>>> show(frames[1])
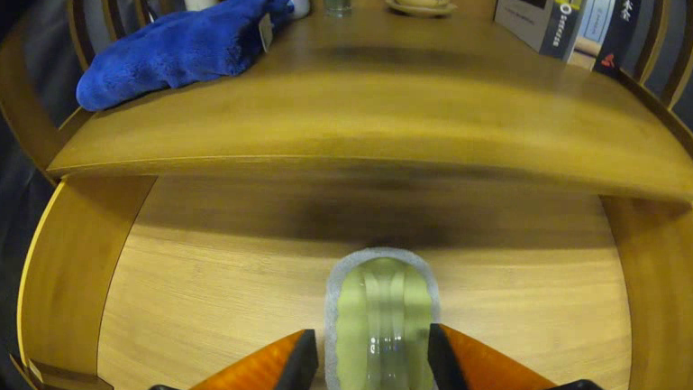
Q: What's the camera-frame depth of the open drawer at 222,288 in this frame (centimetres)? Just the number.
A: 19.4
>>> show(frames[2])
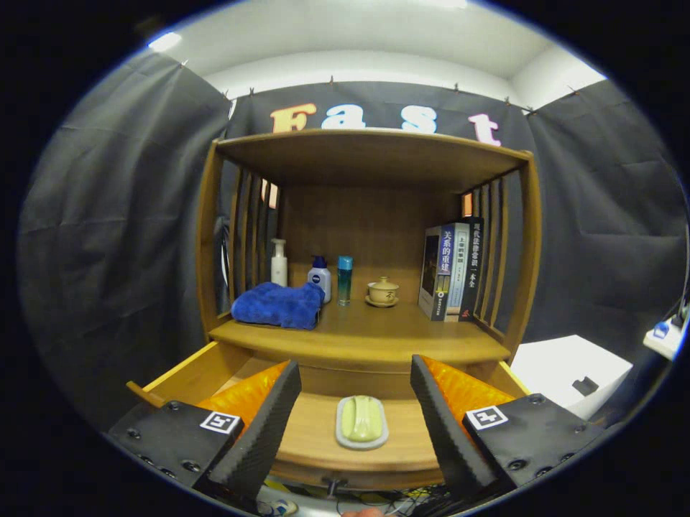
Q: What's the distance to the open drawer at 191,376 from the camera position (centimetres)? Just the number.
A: 26.9
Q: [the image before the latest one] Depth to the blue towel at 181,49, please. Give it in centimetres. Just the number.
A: 14.9
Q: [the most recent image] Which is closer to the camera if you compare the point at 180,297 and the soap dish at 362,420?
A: soap dish at 362,420
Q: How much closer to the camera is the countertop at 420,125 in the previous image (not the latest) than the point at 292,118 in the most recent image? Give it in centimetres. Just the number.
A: 100.7
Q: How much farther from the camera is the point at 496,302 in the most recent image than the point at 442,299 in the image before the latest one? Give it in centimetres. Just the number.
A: 21.4
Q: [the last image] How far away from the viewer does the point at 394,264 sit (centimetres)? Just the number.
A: 66.4
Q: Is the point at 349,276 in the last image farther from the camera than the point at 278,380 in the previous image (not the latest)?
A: Yes
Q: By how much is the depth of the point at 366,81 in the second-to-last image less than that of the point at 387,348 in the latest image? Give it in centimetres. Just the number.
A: 19.1
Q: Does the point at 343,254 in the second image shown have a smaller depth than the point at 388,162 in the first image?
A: No
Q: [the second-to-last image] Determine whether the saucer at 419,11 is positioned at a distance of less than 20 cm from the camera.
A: No
